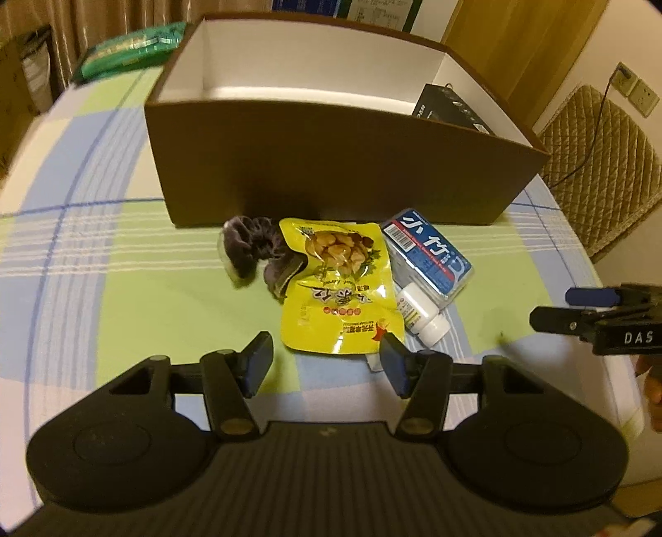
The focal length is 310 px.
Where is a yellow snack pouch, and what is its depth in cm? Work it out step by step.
Position in the image: (339, 308)
Endpoints: (287, 286), (392, 285)
Size in the image = sqrt((392 - 287)^2 + (286 - 285)^2) = 105 px
Physical size ≈ 7.4 cm
Distance = focal length * physical size / size in the image = 310 * 7.4 / 105 = 21.8 cm
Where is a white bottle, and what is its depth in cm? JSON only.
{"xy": [424, 321], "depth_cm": 21.6}
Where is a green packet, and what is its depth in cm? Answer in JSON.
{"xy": [148, 47], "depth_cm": 33.5}
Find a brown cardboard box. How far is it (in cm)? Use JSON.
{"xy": [272, 114], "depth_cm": 16.5}
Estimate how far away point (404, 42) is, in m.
0.33
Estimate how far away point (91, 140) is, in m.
0.27
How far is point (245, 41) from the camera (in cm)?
30.5
